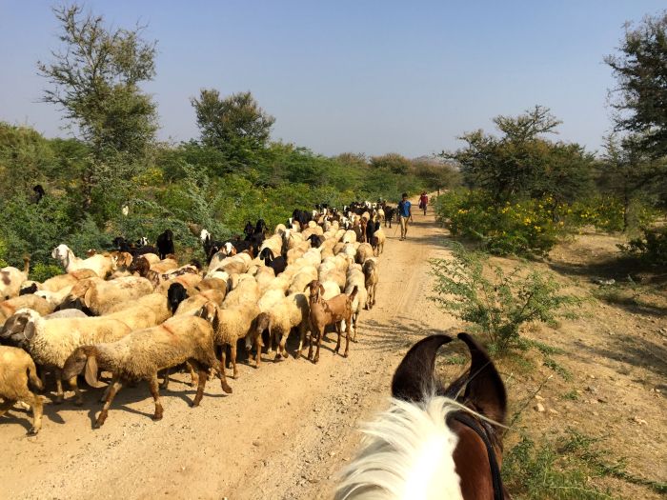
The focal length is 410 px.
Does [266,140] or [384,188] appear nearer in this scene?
[266,140]

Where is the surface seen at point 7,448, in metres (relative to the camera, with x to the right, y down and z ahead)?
(-3.80, 2.31, 4.76)

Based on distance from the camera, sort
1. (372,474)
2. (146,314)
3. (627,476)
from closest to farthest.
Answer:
(372,474) → (627,476) → (146,314)

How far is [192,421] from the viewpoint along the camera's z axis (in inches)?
213

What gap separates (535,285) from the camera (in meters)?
7.16

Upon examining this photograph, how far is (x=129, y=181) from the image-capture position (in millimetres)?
14844

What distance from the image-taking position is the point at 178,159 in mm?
20625

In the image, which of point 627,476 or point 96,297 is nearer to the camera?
point 627,476

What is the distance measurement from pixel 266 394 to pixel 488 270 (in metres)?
9.33

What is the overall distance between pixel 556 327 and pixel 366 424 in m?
9.03

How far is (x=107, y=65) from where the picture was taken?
1429 centimetres

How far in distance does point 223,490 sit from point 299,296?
3.82 metres

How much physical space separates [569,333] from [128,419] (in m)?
8.35

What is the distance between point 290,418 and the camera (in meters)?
5.59

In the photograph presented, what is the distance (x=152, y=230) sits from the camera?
43.4 ft

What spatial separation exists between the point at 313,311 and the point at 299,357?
2.85 feet

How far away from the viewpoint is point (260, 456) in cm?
482

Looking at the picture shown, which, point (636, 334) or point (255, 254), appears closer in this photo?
point (636, 334)

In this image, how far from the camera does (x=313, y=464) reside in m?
4.73

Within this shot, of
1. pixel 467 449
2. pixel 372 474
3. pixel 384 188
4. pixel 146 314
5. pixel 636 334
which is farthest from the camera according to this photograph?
pixel 384 188

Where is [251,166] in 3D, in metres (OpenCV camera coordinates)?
(-4.91, -5.00, 24.41)

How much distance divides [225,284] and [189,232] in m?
5.89

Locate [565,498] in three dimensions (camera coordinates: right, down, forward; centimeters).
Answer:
(218, 234, 385)
